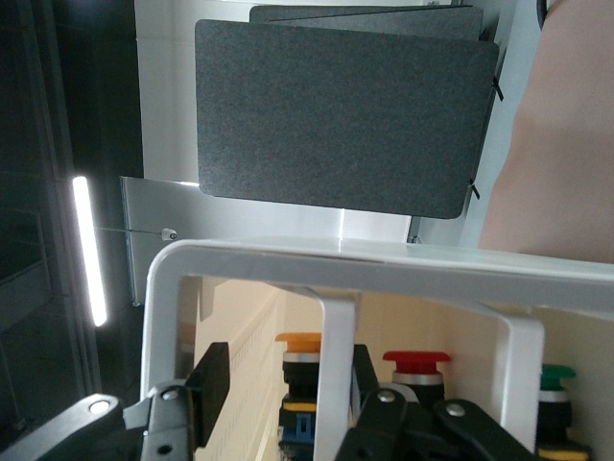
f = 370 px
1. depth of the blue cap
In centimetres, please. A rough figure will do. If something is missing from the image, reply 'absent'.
absent
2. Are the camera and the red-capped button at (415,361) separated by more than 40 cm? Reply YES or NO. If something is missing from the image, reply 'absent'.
NO
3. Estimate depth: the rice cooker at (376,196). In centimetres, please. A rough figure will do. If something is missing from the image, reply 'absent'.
absent
